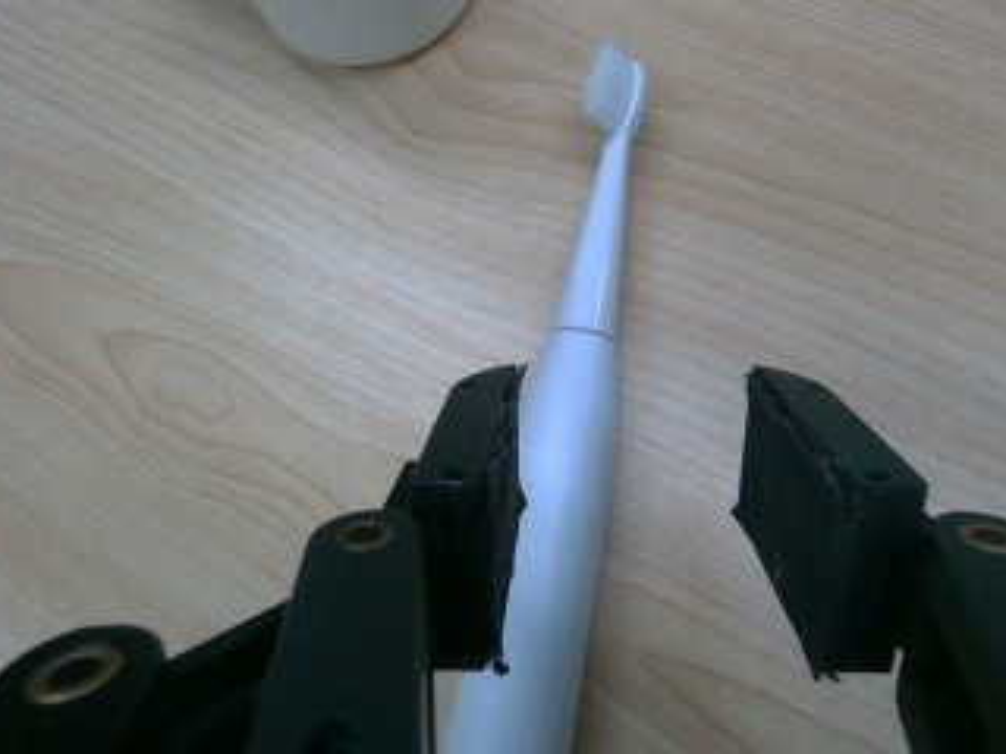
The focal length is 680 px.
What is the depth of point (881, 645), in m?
0.08
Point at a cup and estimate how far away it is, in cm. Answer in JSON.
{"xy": [347, 32], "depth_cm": 19.4}
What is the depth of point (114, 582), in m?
0.17
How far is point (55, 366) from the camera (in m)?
0.19
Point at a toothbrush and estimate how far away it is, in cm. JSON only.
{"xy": [514, 714], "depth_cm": 13.2}
